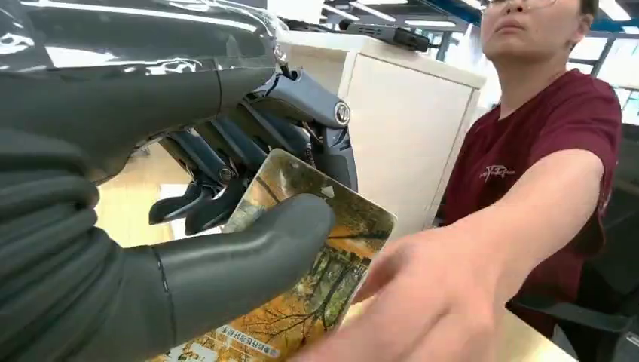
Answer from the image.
Compute the depth of the point at (554, 314) in camera coordinates. Tell me briefly. Answer: From the lens, the point at (554, 314) is about 44.4 centimeters away.
